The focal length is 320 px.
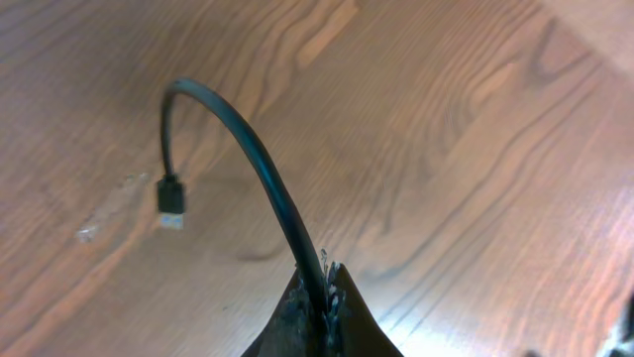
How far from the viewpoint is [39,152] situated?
296 mm

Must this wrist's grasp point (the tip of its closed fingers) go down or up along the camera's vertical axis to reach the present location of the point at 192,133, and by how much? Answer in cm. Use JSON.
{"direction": "up", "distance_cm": 7.8}

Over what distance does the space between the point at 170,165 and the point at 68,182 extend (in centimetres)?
9.2

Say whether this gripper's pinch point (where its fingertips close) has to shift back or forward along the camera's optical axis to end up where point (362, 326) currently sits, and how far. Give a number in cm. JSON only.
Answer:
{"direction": "back", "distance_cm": 3.2}

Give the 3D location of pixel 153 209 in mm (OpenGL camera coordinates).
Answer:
(-153, -31, -304)

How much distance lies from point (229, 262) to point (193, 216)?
56mm

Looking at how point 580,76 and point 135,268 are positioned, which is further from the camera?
point 580,76

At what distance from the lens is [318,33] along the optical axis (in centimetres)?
35.2

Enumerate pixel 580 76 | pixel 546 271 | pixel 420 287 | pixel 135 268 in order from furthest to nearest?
pixel 580 76
pixel 546 271
pixel 420 287
pixel 135 268

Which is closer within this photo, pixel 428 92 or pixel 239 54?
pixel 239 54

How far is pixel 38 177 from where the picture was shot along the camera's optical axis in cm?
29.3

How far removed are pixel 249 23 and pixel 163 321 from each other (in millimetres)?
309

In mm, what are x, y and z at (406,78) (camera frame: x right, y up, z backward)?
(104, 110, -361)

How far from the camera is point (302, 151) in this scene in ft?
1.093

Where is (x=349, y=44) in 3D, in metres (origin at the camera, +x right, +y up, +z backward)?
(0.039, 0.147, -0.356)

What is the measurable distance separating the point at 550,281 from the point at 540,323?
4.8 cm

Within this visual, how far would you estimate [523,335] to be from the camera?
0.343 meters

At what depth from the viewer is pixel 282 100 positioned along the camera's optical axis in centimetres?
33.7

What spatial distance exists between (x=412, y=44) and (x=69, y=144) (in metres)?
0.370

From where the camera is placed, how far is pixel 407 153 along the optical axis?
13.77 inches

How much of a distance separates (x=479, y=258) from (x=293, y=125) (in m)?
0.246

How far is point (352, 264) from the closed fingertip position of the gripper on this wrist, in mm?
240

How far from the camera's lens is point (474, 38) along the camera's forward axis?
0.380 meters

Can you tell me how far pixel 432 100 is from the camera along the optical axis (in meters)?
0.362

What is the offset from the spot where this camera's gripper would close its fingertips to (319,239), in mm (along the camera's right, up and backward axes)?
(6, -28, -229)

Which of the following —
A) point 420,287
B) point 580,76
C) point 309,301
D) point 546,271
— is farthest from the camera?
point 580,76
